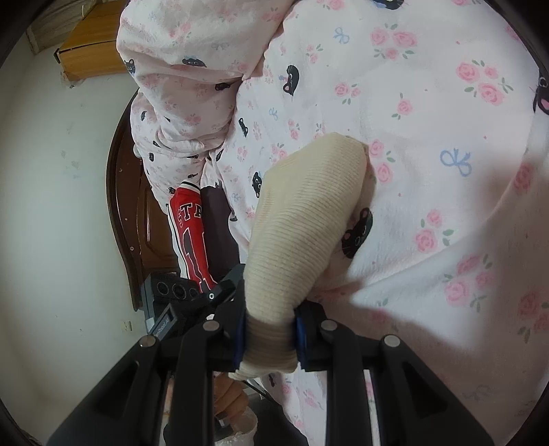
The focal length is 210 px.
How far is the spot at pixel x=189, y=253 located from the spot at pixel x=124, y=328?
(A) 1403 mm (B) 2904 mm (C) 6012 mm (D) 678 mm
(A) 1403 mm
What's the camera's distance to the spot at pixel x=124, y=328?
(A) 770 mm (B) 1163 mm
(B) 1163 mm
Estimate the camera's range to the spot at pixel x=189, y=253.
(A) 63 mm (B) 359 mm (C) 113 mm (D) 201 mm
(B) 359 mm
